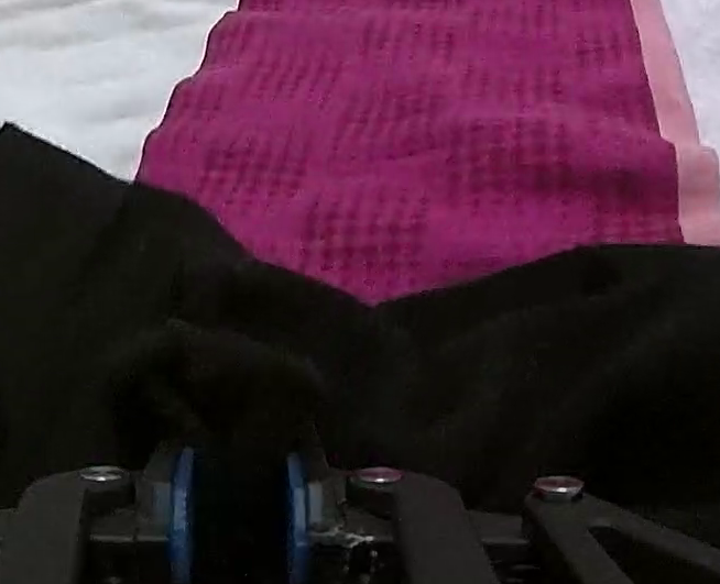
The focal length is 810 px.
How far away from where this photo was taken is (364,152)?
0.271 meters

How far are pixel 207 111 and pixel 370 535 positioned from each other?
24.2 centimetres

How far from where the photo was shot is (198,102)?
0.311 m

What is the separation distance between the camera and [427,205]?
0.246 meters

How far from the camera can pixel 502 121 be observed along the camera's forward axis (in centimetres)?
25.6

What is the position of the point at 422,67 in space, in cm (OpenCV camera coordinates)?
(2.4, -8.3, 29.8)

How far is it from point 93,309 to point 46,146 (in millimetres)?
105

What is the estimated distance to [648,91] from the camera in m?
0.271

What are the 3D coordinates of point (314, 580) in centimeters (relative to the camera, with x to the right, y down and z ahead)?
(-0.5, 3.5, 9.5)

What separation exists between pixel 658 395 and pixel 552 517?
5.7 centimetres

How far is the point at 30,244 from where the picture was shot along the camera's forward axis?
0.238m

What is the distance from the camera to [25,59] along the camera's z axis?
1.236 feet

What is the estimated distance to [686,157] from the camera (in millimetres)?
238

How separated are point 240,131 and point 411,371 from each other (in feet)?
0.521

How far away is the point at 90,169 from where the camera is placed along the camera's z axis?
273mm

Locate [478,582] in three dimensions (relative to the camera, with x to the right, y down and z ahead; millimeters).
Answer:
(12, 28, 75)
